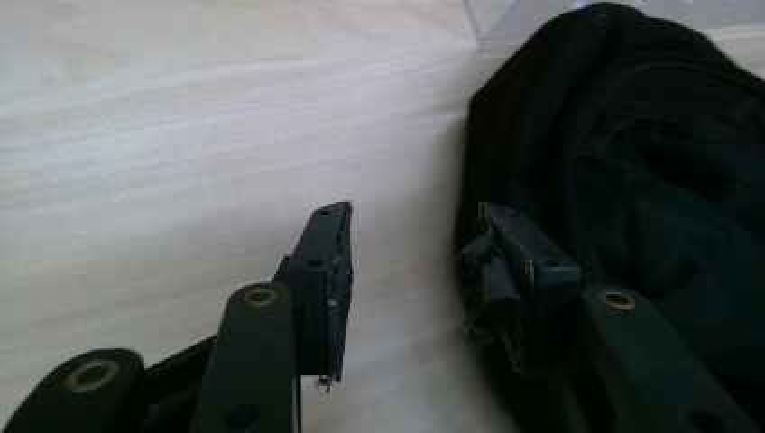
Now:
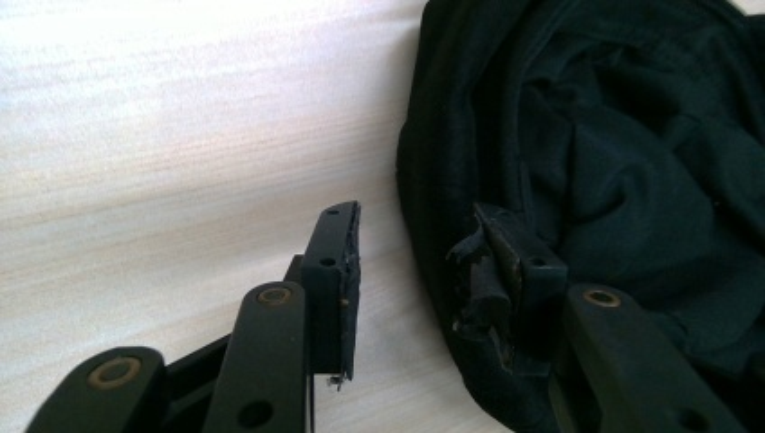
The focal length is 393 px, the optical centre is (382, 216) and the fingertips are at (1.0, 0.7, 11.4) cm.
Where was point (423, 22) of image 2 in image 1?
[470, 112]
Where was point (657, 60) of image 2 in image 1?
[698, 134]
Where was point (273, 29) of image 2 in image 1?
[333, 127]
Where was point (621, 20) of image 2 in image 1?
[654, 100]
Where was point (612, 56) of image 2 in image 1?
[651, 133]
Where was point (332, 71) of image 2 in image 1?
[388, 160]
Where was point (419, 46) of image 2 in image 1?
[468, 131]
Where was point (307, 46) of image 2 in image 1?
[363, 139]
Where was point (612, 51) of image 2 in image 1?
[650, 128]
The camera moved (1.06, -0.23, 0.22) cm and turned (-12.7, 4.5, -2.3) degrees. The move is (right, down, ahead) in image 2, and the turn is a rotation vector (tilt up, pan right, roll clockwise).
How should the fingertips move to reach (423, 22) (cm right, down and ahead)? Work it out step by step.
Same point in image 1: (470, 112)
Lens distortion: small
Corrected for the turn = (470, 112) rotated by (12.7, -4.5, 2.3) degrees = (450, 17)
Parallax in x = 450 - 423 = 27 px
Pixels from centre = 450 - 382 = 68 px
Depth = (focal length * move right - pixels from centre * move ahead) / parallax = (393 * 1.06 - 68 * 0.22) / 27 = (416.58 - 14.96) / 27 = 401.62 / 27 = 14.9 cm
Right of the camera = (x - centre x) * depth / focal length = (423 - 382) * 14.9 / 393 = 1.6 cm
Down from the camera = (y - centre y) * depth / focal length = (22 - 216) * 14.9 / 393 = -7.4 cm
From the fingertips = (right, down, depth) - fingertips = (1.6, -7.4, 14.9) - (1.0, 0.7, 11.4) = (0.6, -8.1, 3.5) cm
Would the fingertips close on that exact spot? no
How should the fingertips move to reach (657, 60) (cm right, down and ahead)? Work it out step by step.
Same point in image 1: (698, 134)
Lens distortion: small, but the parallax is too slight for a reliable depth
Estimated depth ≈ 18.0 cm
Right of the camera ≈ 12.7 cm
Down from the camera ≈ -7.3 cm
From the fingertips = (right, down, depth) - fingertips = (12.7, -7.3, 18.0) - (1.0, 0.7, 11.4) = (11.7, -8.0, 6.6) cm
Would the fingertips close on that exact spot? no
